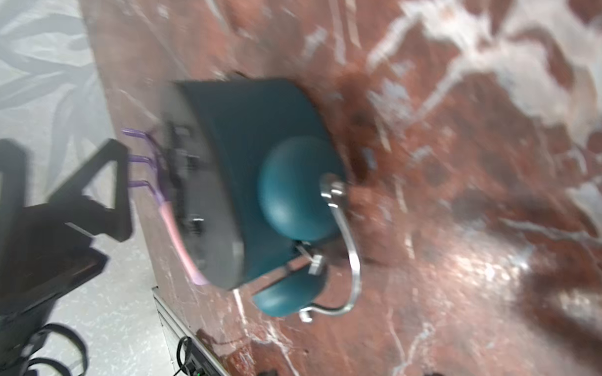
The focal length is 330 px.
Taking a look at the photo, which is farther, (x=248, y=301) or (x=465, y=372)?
(x=248, y=301)

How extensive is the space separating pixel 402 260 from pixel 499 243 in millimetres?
43

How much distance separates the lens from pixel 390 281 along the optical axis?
139 mm

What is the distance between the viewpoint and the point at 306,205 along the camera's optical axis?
11.4 centimetres

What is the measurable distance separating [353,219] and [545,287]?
8.0cm

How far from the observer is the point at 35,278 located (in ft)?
0.783

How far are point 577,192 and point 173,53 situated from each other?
28.9 centimetres

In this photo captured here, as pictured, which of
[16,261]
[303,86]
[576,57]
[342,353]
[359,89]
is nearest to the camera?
[576,57]

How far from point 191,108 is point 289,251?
0.204ft

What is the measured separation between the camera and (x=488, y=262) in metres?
0.100

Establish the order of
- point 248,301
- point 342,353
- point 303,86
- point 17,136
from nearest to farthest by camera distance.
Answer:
point 303,86 < point 342,353 < point 248,301 < point 17,136

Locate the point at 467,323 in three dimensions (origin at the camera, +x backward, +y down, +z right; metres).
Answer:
(-0.111, 0.045, 0.060)

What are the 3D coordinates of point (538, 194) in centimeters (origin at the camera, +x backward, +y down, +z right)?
(-8.3, 0.2, 6.5)

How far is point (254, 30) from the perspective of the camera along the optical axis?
18.0cm

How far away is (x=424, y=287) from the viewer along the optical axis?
0.408ft

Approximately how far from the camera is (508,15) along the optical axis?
0.080 metres

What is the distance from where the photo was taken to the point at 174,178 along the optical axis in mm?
163

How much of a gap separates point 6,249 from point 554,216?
10.19 inches

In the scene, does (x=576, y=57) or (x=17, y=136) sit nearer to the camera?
(x=576, y=57)

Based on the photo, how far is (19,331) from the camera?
0.256 metres

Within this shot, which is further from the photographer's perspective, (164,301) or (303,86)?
(164,301)

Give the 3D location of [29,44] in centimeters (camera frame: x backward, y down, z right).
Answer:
(-59.7, -21.0, -42.0)
